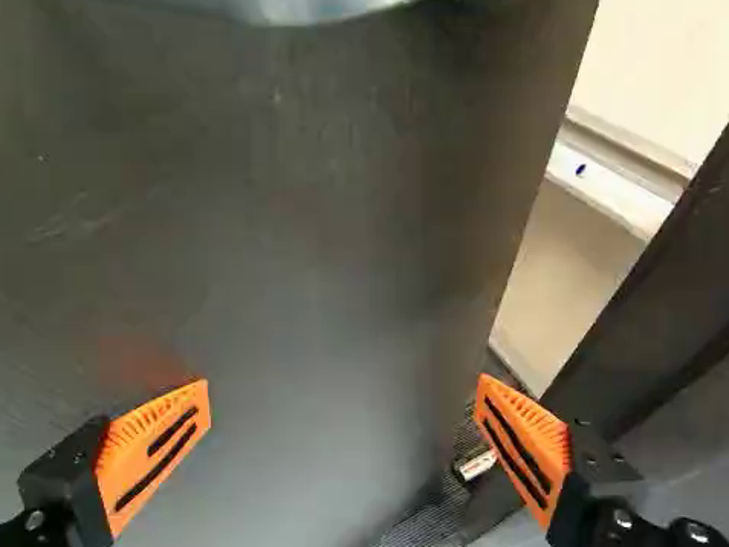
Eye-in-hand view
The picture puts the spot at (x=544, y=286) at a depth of 91.6 centimeters.
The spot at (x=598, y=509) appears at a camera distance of 10.8 centimeters.
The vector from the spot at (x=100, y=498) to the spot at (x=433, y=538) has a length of 91.2 centimeters.
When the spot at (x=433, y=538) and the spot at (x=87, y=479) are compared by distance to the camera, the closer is the spot at (x=87, y=479).
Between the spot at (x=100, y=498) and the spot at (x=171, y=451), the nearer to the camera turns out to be the spot at (x=100, y=498).
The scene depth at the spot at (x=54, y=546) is 8.0 centimeters.
